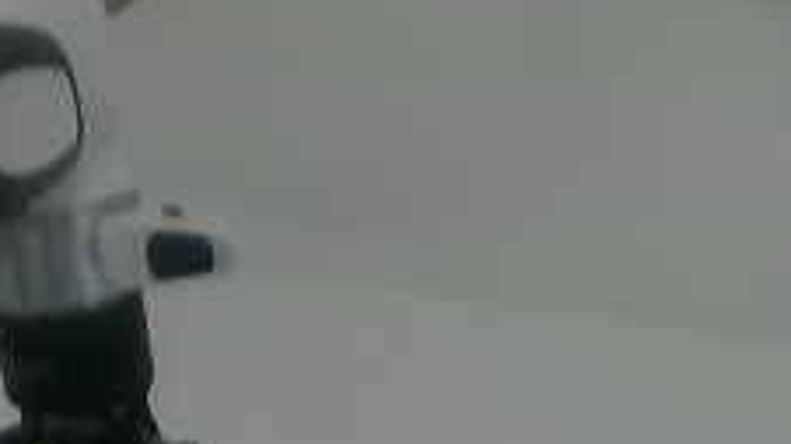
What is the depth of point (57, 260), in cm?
100.5
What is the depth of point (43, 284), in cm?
100.8
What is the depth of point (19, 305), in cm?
102.9
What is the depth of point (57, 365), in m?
1.03
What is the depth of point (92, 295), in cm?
102.9
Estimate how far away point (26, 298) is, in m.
1.01
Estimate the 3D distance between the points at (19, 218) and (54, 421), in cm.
12.1
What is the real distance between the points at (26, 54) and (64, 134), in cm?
4.2
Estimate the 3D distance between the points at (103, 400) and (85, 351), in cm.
2.6
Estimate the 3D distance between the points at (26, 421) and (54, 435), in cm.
2.0
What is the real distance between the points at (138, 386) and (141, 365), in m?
0.01
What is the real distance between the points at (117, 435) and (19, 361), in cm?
6.0
